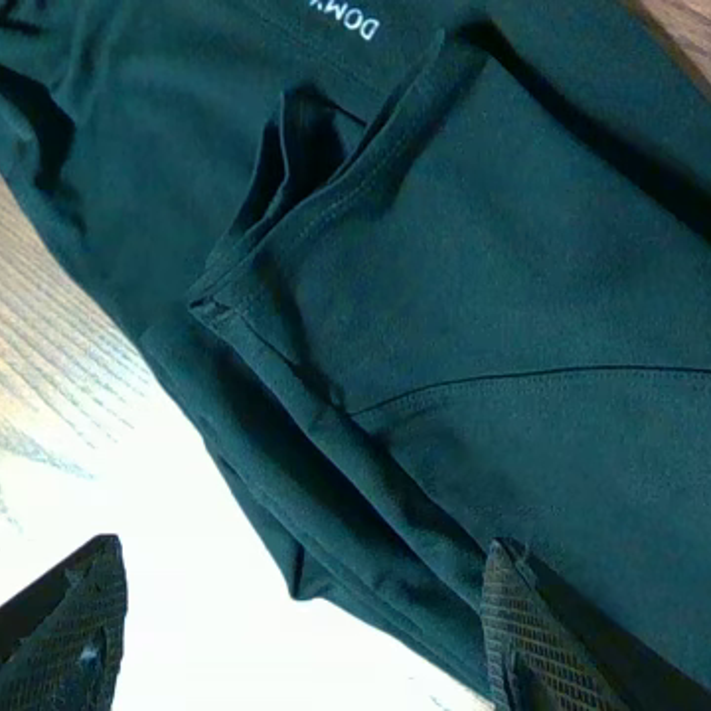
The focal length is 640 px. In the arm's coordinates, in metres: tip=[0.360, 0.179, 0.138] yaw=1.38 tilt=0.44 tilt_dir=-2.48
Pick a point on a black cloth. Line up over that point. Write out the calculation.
Black cloth: pixel (498, 316)
Going straight down, the gripper lands at: (439, 400)
Gap right in the image ≈ 0.019 m
Gap up in the image ≈ 0.030 m
Image right, in the arm's axes = (cos(yaw), sin(yaw)) = (cos(1.38), sin(1.38)) = (0.190, 0.982)
Image up, in the arm's axes = (-sin(yaw), cos(yaw)) = (-0.982, 0.190)
Move = gap right × image right + gap up × image up = 0.019 × (0.190, 0.982) + 0.030 × (-0.982, 0.190) = (-0.026, 0.024) m
New position = tip + move = (0.360, 0.179) + (-0.026, 0.024) = (0.334, 0.203) m
Length of the move = √((-0.026)² + 0.024²) = 0.035 m
Already lined up (within 0.02 m)? 0.035 ≥ 0.02, so no
